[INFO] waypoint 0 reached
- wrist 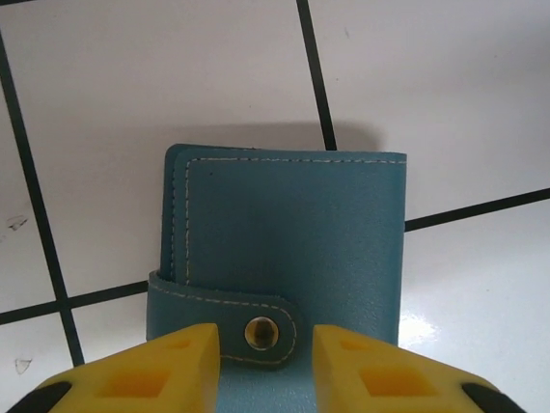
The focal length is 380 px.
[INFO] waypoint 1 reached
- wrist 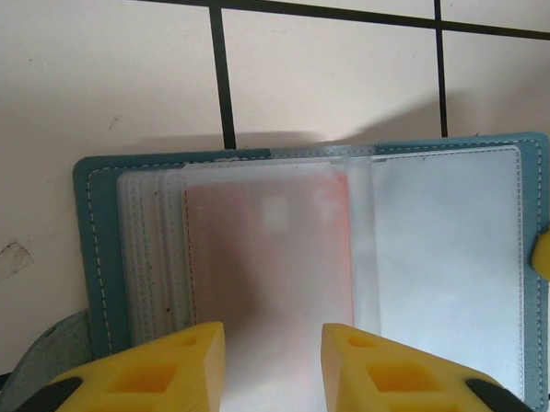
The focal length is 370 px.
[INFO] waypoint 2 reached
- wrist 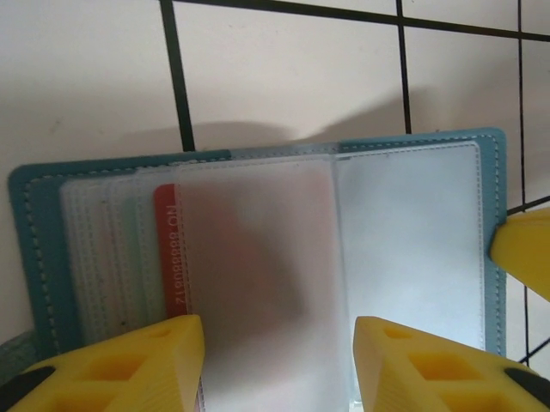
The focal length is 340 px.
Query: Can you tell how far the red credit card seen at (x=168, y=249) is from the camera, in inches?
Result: 3.5 inches
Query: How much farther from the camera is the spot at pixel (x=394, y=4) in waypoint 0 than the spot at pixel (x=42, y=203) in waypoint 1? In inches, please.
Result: 1.5 inches
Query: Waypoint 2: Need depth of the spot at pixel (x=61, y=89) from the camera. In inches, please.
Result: 3.4 inches
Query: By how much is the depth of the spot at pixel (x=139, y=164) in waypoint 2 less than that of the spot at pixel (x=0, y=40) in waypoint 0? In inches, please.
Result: 0.8 inches
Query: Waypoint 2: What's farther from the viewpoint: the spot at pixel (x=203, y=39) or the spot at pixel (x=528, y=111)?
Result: the spot at pixel (x=528, y=111)
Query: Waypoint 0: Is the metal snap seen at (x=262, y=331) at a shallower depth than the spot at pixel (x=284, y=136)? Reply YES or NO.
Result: YES
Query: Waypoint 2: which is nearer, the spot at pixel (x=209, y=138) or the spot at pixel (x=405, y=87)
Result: the spot at pixel (x=209, y=138)
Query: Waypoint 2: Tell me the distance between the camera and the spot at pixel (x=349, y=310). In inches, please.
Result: 4.7 inches
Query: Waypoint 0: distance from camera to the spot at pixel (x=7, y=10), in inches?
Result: 4.6 inches
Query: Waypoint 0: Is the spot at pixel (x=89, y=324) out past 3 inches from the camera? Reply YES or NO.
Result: YES
